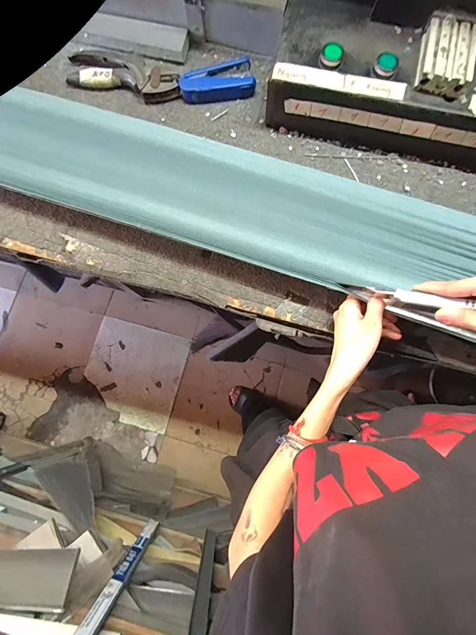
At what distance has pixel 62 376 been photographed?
131.9 centimetres

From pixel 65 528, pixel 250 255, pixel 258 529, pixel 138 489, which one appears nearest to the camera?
pixel 258 529

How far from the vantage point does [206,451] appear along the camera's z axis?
1.259 meters

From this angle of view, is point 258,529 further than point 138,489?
No

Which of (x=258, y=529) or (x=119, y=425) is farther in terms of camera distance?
(x=119, y=425)

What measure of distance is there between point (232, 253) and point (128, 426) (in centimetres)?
109.9

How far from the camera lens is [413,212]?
40.5cm

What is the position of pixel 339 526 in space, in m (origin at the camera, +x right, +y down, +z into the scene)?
(0.064, 0.132, 0.202)

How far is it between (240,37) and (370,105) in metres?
0.236

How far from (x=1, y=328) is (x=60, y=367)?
1.043ft

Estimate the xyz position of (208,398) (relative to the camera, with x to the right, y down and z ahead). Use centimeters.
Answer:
(-11.7, 32.7, 129.2)

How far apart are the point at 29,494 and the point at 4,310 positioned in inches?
34.83

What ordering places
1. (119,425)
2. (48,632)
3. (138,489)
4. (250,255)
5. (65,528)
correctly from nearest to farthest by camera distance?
(250,255) → (48,632) → (65,528) → (138,489) → (119,425)

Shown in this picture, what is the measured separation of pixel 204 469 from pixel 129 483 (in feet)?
0.947

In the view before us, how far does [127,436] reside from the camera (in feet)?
4.198

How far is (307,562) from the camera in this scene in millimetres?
200

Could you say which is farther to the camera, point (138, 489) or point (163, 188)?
point (138, 489)

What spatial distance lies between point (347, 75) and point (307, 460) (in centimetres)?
46.0

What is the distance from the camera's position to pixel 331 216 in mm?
417

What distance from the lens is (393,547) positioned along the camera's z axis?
0.608 ft

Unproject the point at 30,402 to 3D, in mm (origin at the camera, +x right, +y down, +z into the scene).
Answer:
(-841, 345, 1298)

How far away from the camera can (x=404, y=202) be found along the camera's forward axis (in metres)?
0.407

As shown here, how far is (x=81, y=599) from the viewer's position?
519mm
